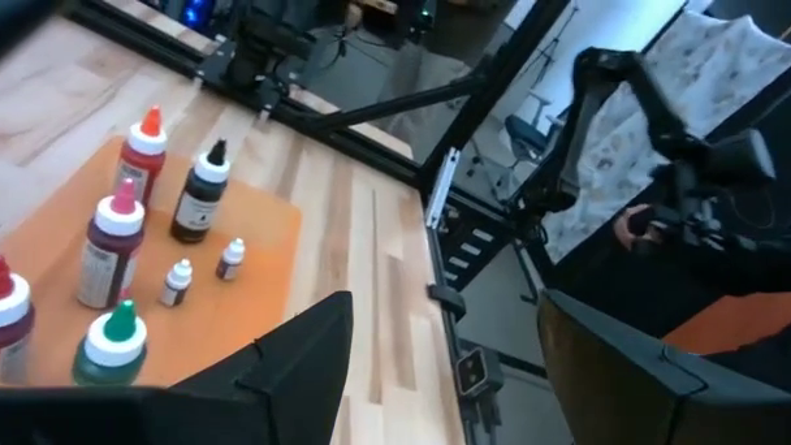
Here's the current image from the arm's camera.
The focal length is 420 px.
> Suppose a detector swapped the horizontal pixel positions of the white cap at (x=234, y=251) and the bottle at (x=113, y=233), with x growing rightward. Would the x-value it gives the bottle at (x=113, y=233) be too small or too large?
Too large
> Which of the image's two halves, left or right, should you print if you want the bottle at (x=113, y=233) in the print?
Left
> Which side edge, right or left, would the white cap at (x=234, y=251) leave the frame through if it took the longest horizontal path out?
Right
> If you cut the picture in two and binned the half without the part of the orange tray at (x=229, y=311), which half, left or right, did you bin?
Right
